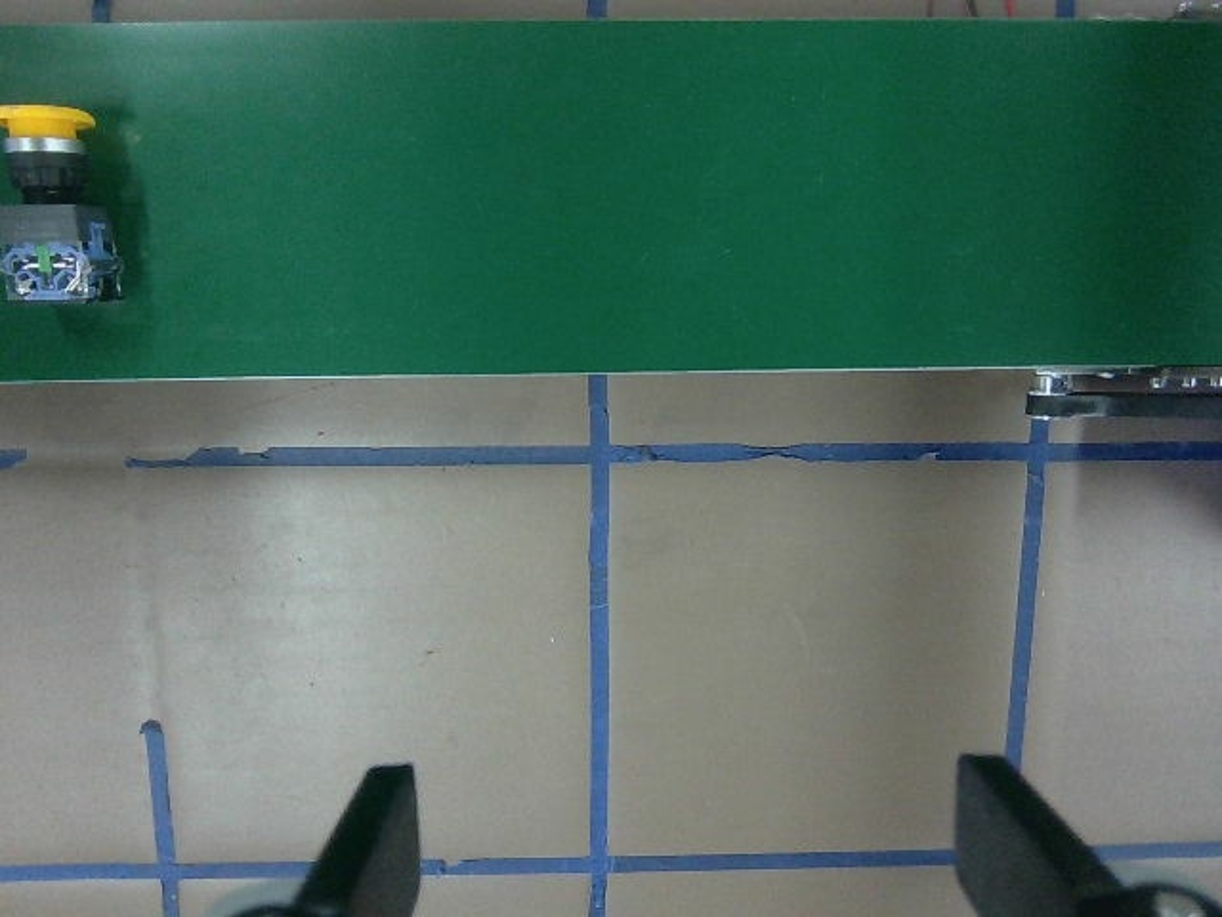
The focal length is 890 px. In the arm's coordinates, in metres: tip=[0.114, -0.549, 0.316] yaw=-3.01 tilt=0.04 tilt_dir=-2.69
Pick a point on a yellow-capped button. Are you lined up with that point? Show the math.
Yellow-capped button: at (62, 123)
Where the gripper would land: (620, 514)
Error right in the image ≈ -0.228 m
Error up in the image ≈ 0.182 m
Image right, in the arm's axes = (cos(yaw), sin(yaw)) = (cos(-3.01), sin(-3.01)) = (-0.991, -0.131)
Image up, in the arm's axes = (-sin(yaw), cos(yaw)) = (0.131, -0.991)
Move = error right · image right + error up · image up = -0.228 · (-0.991, -0.131) + 0.182 · (0.131, -0.991) = (0.250, -0.150) m
New position = tip + move = (0.114, -0.549) + (0.250, -0.150) = (0.364, -0.699) m
Distance to move = √(0.250² + (-0.150)²) = 0.292 m
Lined up (within 0.02 m)? 0.292 ≥ 0.02, so no
